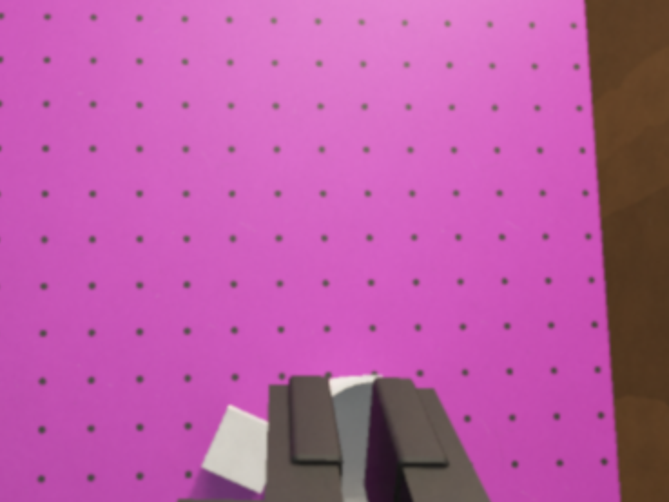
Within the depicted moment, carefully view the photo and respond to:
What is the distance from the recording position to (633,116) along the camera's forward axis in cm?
87.9

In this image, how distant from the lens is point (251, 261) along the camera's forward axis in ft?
1.474

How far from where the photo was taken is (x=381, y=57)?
0.497m

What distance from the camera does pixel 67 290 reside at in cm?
42.5

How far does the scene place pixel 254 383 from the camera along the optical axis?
1.417 feet

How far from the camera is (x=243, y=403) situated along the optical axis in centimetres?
42.8

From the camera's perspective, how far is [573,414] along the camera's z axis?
463 millimetres

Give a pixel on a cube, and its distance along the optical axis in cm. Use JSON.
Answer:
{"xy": [240, 450], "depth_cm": 38.3}
